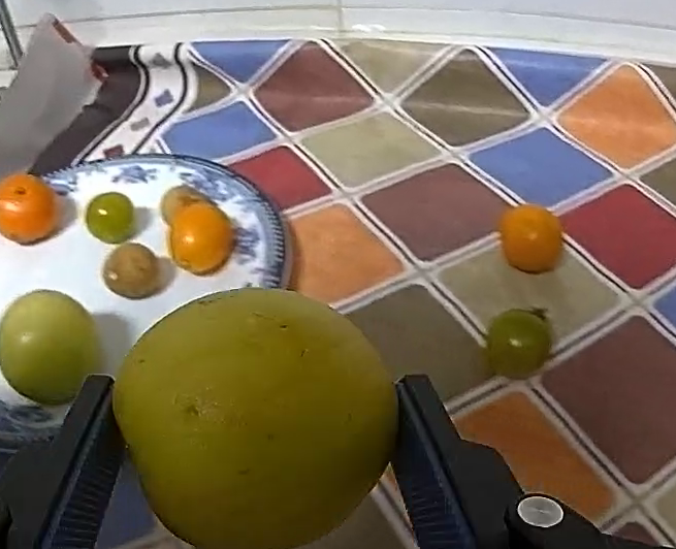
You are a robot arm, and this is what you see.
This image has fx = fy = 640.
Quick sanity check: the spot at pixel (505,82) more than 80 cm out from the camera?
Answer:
No.
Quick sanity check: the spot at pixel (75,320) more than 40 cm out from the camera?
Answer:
No.
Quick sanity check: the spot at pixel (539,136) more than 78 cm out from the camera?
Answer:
No.
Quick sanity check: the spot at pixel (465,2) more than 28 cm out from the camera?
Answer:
Yes.
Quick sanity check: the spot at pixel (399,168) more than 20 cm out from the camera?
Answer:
Yes.
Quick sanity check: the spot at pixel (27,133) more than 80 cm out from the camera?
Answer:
No.
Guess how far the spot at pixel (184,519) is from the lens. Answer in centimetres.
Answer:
10.1 cm.
